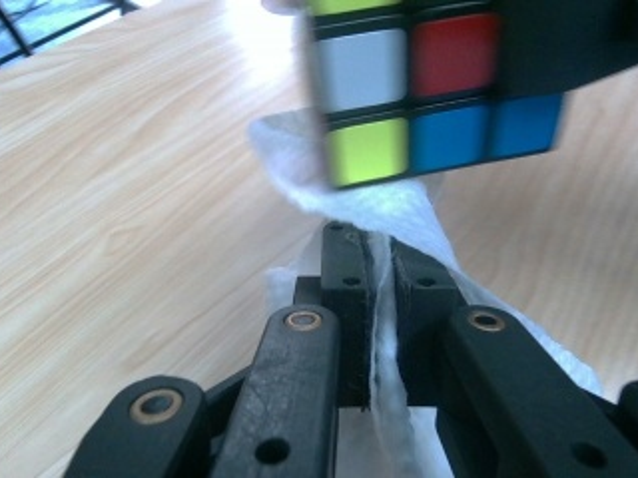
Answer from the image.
> From this vantage point, how far off is the spot at pixel x=539, y=180?
(a) 49.2 cm (b) 24.1 cm
(b)
> From this vantage point, how far off is the spot at pixel x=12, y=413?
(a) 8.0 cm (b) 1.9 cm (c) 16.7 cm (d) 3.9 cm
(c)
> From this vantage point, how far off is the spot at pixel x=593, y=64?
(a) 3.6 cm (b) 1.7 cm (c) 7.9 cm (d) 17.2 cm
(c)
> From this vantage point, how far off is the spot at pixel x=260, y=357?
(a) 6.4 cm (b) 3.4 cm
(a)
